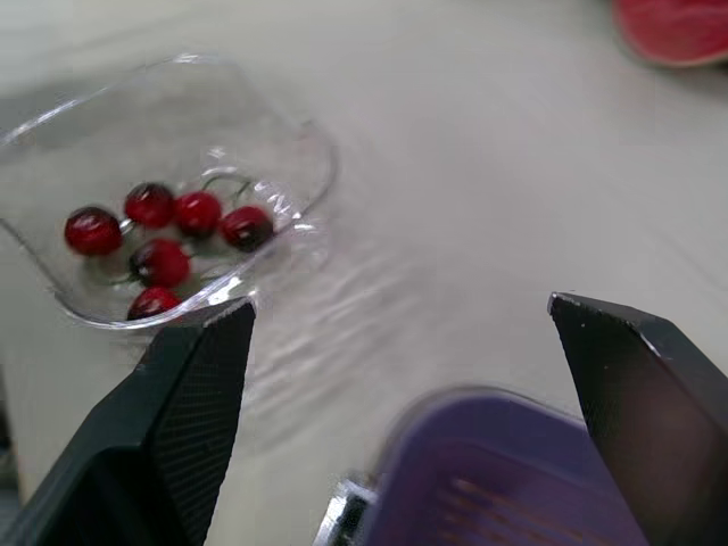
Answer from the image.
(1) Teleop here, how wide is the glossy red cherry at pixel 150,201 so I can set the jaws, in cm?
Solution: 2.9 centimeters
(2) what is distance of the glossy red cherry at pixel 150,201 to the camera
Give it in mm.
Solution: 277 millimeters
